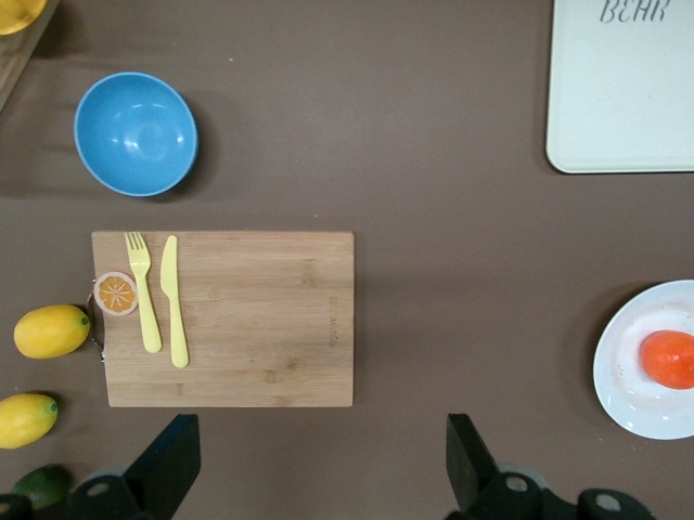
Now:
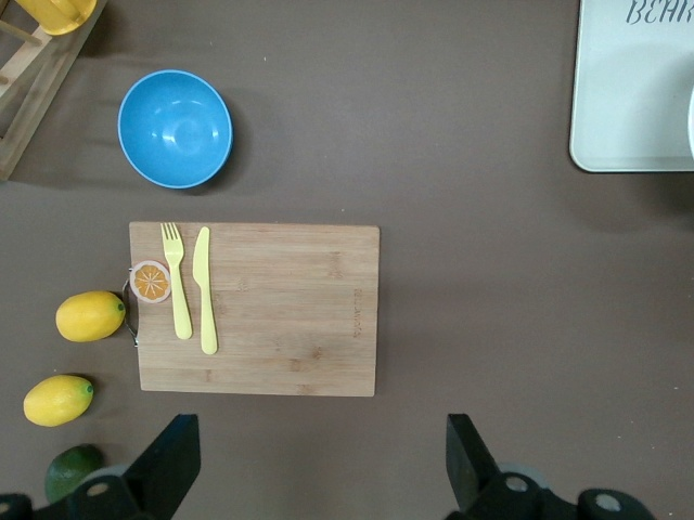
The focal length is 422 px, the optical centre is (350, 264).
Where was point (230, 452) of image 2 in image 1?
[205, 467]
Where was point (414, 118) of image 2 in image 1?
[388, 120]
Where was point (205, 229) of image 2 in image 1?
[172, 237]
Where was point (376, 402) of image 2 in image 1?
[357, 410]
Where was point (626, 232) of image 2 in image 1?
[604, 233]
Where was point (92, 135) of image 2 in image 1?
[49, 141]
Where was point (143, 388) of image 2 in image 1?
[111, 404]
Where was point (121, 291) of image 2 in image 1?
[85, 304]
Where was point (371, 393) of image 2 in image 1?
[349, 403]
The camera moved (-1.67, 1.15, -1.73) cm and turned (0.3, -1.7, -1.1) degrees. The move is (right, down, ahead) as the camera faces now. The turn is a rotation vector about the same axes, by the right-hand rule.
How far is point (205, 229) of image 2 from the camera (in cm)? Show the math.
In image 1: (172, 237)
Lens distortion: small
Without the rotation = (172, 237) rotated by (-0.3, 1.7, 1.1) degrees = (187, 236)
Disparity in x = 187 - 205 = -18 px
Pixels from centre = 187 - 350 = -163 px
Depth = (focal length * move right - pixels from centre * move ahead) / disparity = (422 * (-1.67) - (-163) * (-1.73)) / (-18) = (-704.74 - 281.99) / (-18) = -986.73 / (-18) = 54.8 cm
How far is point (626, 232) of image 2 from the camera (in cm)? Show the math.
In image 1: (604, 233)
Lens distortion: small
Without the rotation = (604, 233) rotated by (-0.3, 1.7, 1.1) degrees = (622, 240)
Disparity in y = 240 - 232 = 8 px, too small to triangulate
Depth by eye: about 55.7 cm
